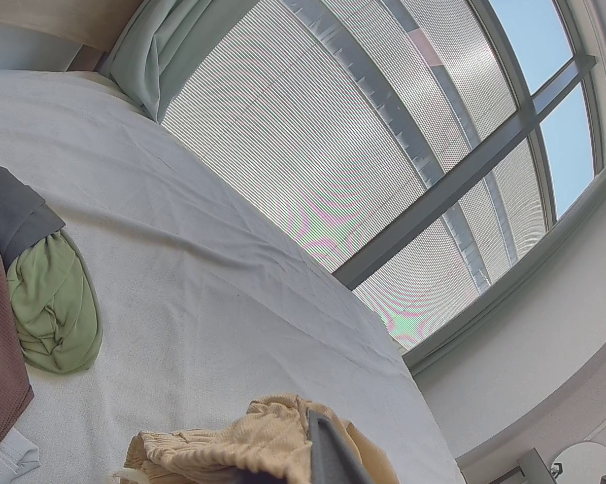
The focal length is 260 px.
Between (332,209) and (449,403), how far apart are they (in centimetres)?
164.2

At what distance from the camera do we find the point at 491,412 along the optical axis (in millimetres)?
1353

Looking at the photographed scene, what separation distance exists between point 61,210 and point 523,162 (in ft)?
7.156

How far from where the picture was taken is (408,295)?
65.90 inches

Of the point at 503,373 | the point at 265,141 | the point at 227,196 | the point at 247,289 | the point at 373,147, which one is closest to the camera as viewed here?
the point at 247,289

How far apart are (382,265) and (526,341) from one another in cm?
128.5

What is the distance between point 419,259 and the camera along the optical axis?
1.557m

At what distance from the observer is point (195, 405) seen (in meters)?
0.251

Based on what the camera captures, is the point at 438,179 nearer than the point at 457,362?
Yes

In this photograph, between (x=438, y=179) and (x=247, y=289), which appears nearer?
(x=247, y=289)

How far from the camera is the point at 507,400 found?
4.356 feet

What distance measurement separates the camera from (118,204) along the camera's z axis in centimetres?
39.3

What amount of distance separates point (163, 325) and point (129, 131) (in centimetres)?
64.1

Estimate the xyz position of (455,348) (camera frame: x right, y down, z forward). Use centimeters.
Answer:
(119.9, 80.2, 177.0)

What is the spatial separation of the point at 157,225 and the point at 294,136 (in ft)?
2.886

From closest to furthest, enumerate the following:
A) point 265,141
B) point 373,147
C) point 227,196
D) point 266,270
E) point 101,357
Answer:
point 101,357 → point 266,270 → point 227,196 → point 265,141 → point 373,147

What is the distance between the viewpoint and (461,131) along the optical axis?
1351 millimetres

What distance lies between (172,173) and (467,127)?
1.546 meters

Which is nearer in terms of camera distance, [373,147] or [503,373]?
[373,147]

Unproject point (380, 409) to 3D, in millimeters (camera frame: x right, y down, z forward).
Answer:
(222, 459, 624)

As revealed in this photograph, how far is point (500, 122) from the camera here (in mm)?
1368

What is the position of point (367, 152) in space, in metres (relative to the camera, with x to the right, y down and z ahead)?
(0.325, -0.457, 1.294)

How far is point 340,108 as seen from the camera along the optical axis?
3.802 ft
